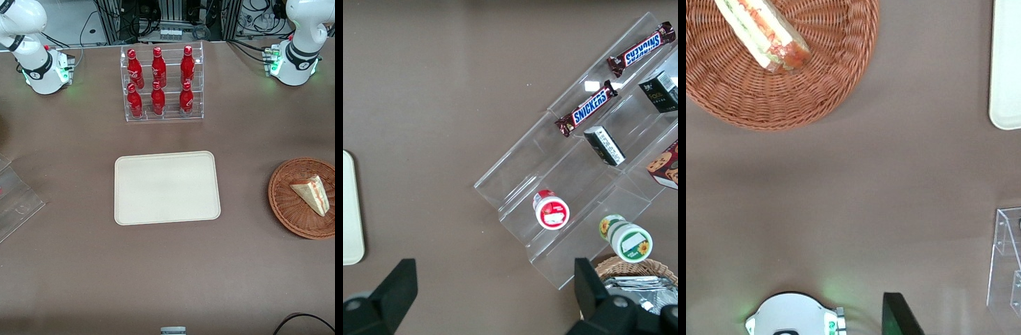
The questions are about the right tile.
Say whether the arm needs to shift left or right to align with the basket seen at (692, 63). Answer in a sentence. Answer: The answer is left.
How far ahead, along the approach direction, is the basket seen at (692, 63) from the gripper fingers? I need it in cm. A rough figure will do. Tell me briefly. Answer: Approximately 40 centimeters.
